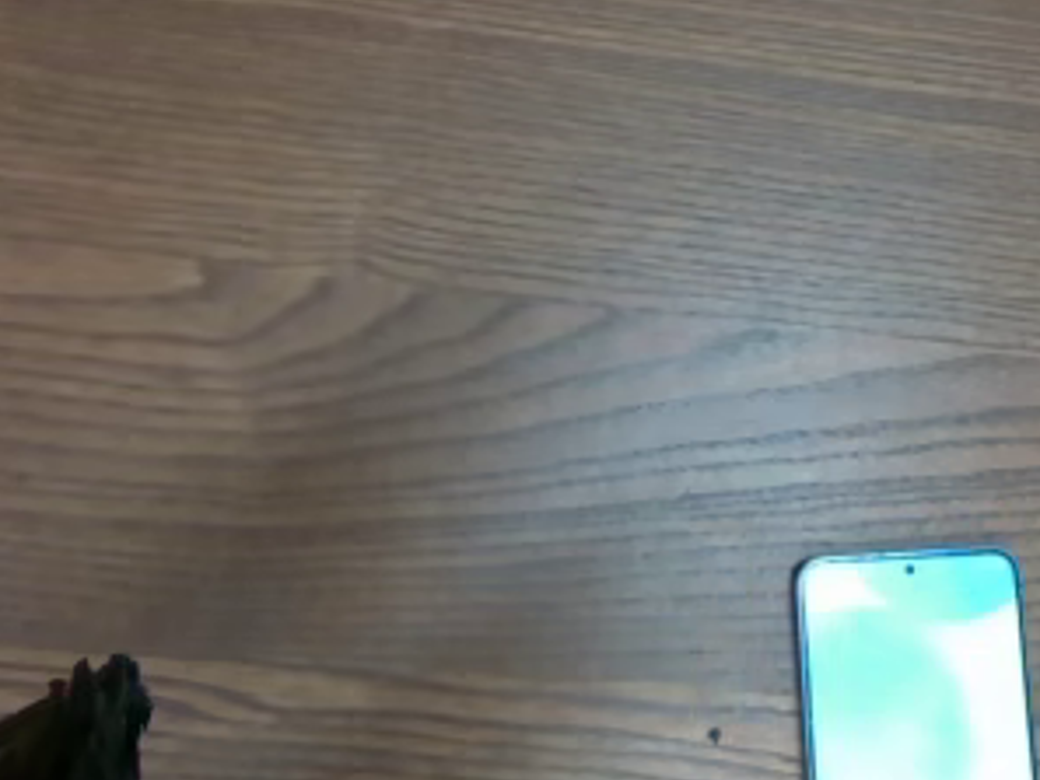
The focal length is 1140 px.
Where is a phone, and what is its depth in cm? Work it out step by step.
Pixel: (912, 613)
Opposite edges: (806, 773), (1033, 759)
Size in pixels = sqrt((1033 - 806)**2 + (773 - 759)**2) = 227 px
Real size ~ 7.5 cm
Distance from the camera = focal length * real size / size in pixels = 1140 * 7.5 / 227 = 37.7 cm
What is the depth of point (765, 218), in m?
0.392
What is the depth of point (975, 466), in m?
0.389
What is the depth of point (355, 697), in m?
0.348
